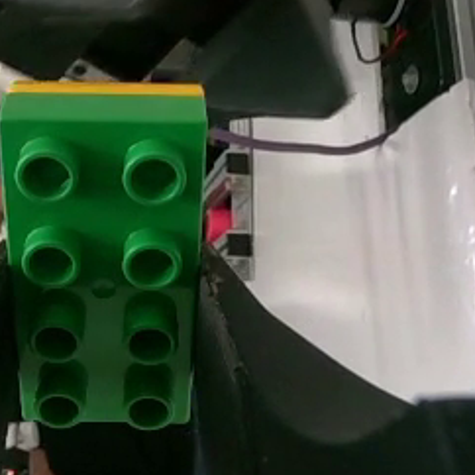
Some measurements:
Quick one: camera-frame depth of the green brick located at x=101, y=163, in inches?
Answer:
The camera is 4.6 inches from the green brick located at x=101, y=163.
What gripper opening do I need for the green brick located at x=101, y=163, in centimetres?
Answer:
About 3.0 centimetres, judging by the image.
